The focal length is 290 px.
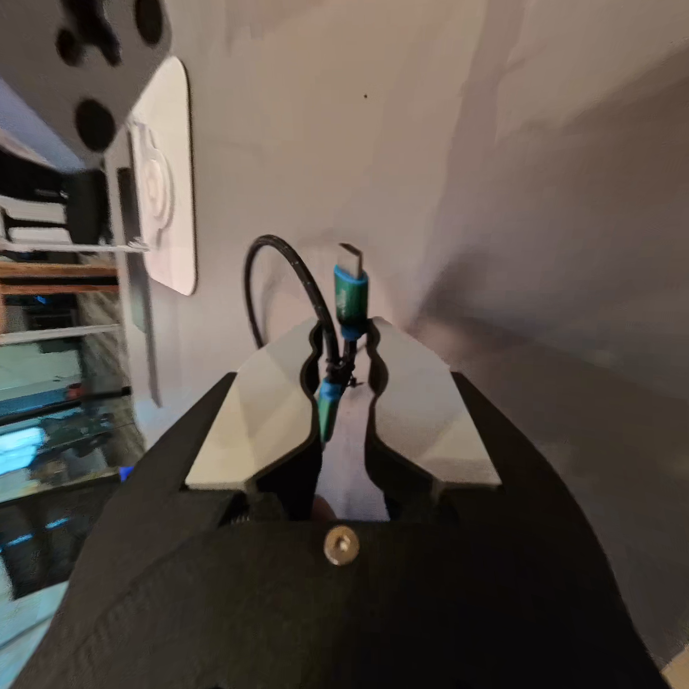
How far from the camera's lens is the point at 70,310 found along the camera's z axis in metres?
4.69

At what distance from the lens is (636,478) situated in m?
0.11

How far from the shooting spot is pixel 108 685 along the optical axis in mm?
36

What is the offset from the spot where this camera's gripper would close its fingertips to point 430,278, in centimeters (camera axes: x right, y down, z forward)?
(4.4, -2.3, 0.4)

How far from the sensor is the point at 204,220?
0.29m

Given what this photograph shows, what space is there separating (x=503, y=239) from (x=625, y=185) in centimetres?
3.8

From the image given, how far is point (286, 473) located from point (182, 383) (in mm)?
415

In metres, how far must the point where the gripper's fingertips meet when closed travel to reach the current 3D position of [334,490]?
0.15

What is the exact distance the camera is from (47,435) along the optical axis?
4.72 meters

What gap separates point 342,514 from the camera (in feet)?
0.74

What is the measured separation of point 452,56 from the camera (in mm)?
124

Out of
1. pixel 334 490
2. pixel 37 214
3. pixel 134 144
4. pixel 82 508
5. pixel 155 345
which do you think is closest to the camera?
pixel 334 490

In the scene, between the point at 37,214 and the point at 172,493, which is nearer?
the point at 172,493

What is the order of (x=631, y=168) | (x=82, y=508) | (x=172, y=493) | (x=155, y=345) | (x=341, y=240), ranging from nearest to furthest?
(x=172, y=493) → (x=631, y=168) → (x=341, y=240) → (x=155, y=345) → (x=82, y=508)

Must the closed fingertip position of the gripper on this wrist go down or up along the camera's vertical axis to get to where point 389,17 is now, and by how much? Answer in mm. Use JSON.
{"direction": "up", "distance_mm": 146}

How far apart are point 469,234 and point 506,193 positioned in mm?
20

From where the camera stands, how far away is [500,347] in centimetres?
13.1

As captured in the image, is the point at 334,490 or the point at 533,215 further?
the point at 334,490

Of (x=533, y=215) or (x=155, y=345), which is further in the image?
(x=155, y=345)

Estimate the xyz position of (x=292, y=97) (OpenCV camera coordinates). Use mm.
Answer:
(-34, -160, 188)

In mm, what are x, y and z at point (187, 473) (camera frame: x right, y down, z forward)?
(-35, 29, 64)

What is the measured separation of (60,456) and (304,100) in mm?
6941

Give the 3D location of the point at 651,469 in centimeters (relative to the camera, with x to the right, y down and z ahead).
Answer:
(11.1, 4.5, 10.4)

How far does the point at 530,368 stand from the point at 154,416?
0.63 meters

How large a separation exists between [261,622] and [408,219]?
15.7cm

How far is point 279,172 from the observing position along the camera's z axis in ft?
0.68

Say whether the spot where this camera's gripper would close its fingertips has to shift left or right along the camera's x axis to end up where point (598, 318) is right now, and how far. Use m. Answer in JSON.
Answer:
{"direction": "right", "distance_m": 0.094}
